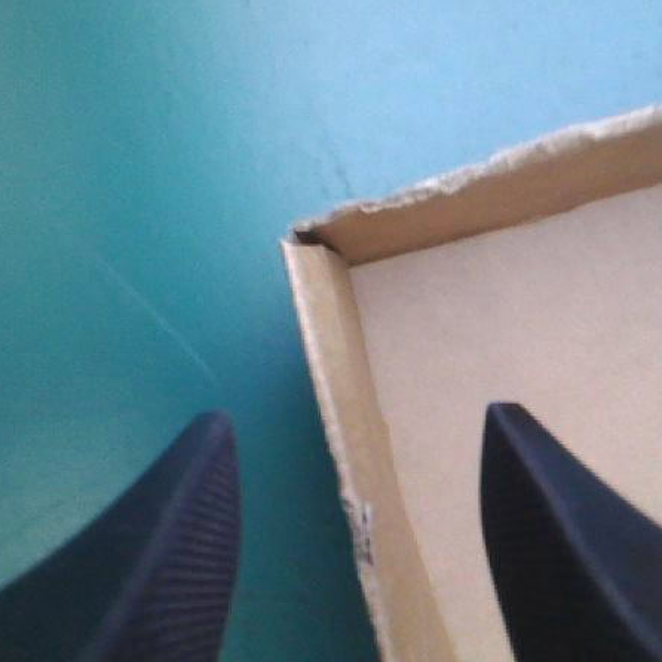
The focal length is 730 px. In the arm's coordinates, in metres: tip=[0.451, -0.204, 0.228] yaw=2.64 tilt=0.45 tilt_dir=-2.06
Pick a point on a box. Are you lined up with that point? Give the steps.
Box: at (622, 276)
Going straight down, the gripper lands at: (360, 395)
Error right in the picture ≈ 0.096 m
Error up in the picture ≈ 0.040 m
Picture right, in the arm's axes = (cos(yaw), sin(yaw)) = (cos(2.64), sin(2.64)) = (-0.877, 0.481)
Picture up, in the arm's axes = (-sin(yaw), cos(yaw)) = (-0.481, -0.877)
Move = error right * picture right + error up * picture up = 0.096 * (-0.877, 0.481) + 0.040 * (-0.481, -0.877) = (-0.103, 0.011) m
New position = tip + move = (0.451, -0.204) + (-0.103, 0.011) = (0.348, -0.193) m
Length of the move = sqrt((-0.103)^2 + 0.011^2) = 0.104 m
Lined up (within 0.02 m)? 0.104 >= 0.02, so no
